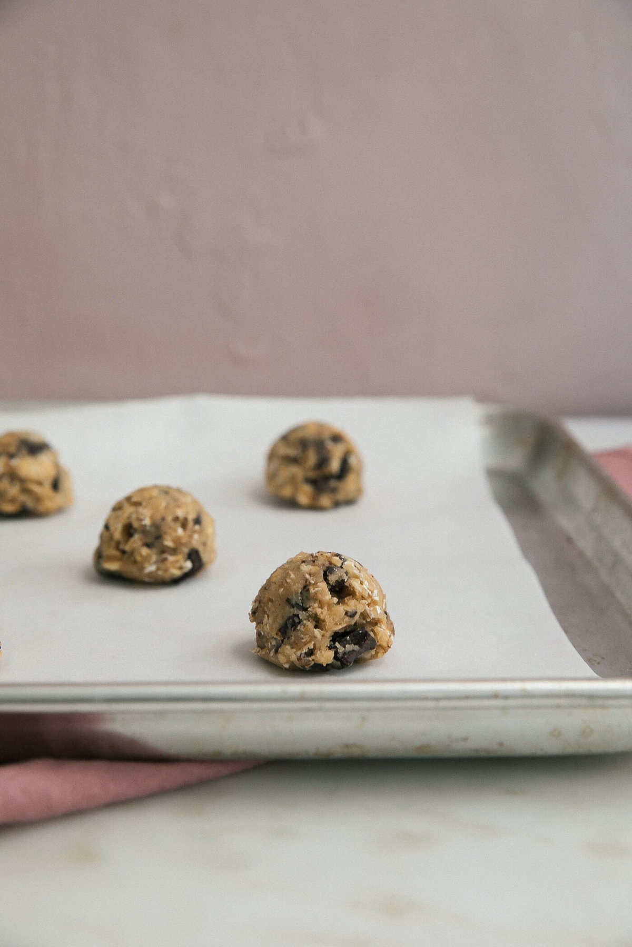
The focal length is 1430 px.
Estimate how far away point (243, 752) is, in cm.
44.2
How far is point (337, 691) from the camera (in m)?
0.433
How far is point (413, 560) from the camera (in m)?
0.601
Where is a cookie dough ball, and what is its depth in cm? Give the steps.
Location: (320, 613)
Edge pixels: (250, 613), (388, 616)
Apparent size = √((388 - 250)² + (616 - 613)²) = 138 px
Actual size ≈ 4.8 cm
Distance = focal length × actual size / apparent size = 1430 × 4.8 / 138 = 49.7 cm
